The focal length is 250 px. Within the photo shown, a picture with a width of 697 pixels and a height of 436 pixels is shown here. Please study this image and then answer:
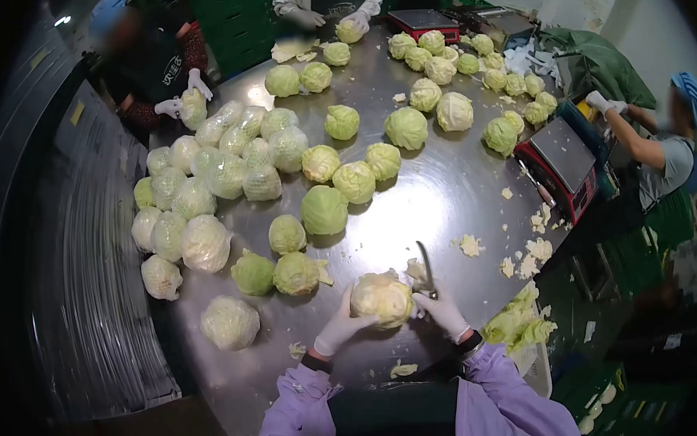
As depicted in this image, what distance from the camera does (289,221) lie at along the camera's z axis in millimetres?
558

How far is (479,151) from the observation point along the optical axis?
0.675 m

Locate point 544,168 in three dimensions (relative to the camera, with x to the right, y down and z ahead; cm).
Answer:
(59.9, -14.7, 56.6)

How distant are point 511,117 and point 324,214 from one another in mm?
674

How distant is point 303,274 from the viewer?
1.643 feet

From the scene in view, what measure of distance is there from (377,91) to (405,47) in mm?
256

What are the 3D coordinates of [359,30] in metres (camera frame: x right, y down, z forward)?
(0.034, -0.811, 0.840)

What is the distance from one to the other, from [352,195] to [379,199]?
0.101 m

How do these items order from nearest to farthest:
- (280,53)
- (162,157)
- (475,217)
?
(475,217), (162,157), (280,53)

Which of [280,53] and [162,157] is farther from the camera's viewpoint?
[280,53]

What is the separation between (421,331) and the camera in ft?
1.686

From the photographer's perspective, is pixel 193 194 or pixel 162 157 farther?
pixel 162 157

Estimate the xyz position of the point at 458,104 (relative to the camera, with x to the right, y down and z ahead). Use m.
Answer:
(0.318, -0.331, 0.609)

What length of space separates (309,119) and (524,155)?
723 mm

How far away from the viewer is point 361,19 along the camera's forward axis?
0.820m

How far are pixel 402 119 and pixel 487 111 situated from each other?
429 millimetres

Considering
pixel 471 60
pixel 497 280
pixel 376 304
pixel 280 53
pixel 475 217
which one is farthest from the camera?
pixel 280 53

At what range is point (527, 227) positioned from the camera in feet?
1.892

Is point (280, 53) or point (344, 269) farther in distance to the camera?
point (280, 53)

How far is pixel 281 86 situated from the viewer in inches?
28.92

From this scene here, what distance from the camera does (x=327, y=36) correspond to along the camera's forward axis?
0.924m

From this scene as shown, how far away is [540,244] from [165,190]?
110.6 cm

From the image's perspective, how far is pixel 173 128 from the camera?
82.9 cm
